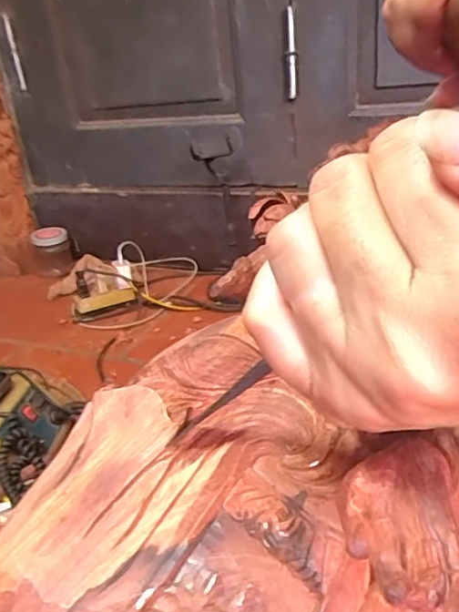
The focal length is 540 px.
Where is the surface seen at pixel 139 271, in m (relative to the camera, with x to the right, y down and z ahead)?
(-0.180, -0.068, 1.086)

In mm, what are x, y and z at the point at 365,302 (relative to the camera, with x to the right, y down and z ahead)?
(30, -1, 119)

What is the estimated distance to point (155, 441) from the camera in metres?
0.192

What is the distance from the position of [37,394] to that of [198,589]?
51.8 centimetres

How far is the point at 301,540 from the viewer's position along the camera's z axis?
168mm

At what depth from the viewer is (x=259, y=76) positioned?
920mm

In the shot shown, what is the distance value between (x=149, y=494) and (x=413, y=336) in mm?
108

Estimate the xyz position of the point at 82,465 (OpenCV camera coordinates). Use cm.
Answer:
(-5.1, 5.5, 18.5)

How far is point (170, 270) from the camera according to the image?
1074 millimetres

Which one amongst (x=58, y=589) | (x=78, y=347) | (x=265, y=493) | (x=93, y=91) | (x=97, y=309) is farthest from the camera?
(x=93, y=91)

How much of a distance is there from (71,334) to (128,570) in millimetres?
750

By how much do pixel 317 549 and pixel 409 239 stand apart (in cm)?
10.5

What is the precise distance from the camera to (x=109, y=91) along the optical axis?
1.009m

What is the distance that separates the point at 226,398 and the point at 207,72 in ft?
2.824

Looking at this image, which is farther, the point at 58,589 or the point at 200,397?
the point at 200,397

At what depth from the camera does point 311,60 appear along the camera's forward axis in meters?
0.862

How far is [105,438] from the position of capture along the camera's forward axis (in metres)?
0.192

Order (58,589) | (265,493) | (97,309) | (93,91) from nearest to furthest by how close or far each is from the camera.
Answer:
(58,589)
(265,493)
(97,309)
(93,91)

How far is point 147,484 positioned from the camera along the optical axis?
0.181 metres

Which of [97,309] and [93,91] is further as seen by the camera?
[93,91]

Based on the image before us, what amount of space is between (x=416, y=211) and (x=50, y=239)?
1036 millimetres

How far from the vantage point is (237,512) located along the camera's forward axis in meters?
0.170

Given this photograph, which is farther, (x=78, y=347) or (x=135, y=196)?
(x=135, y=196)
